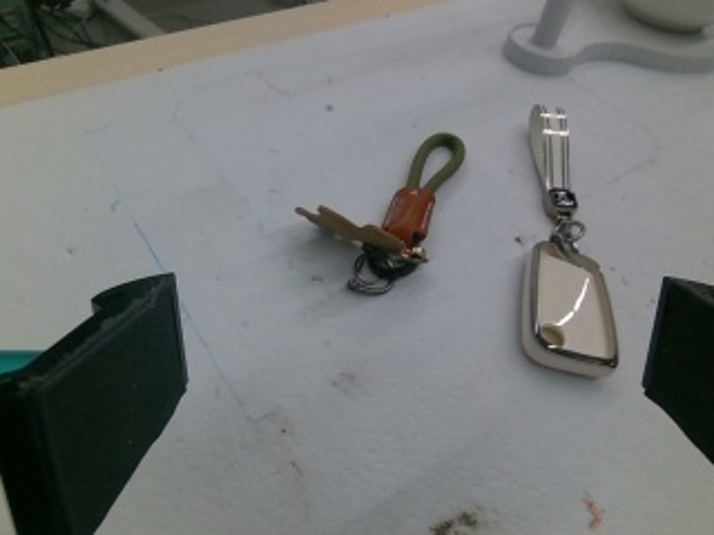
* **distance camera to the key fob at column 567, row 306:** 22.2 centimetres
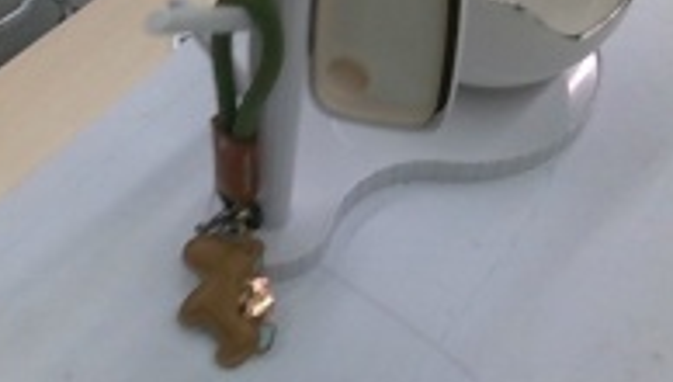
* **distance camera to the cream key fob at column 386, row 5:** 20.0 centimetres
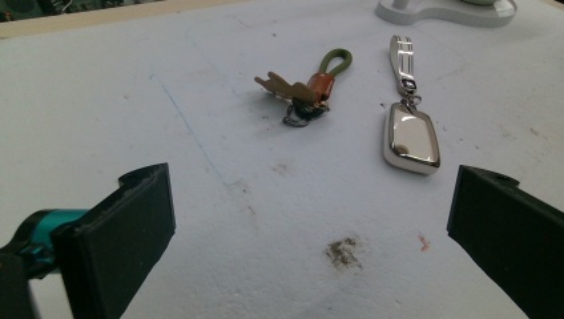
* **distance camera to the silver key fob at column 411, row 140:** 22.5 centimetres
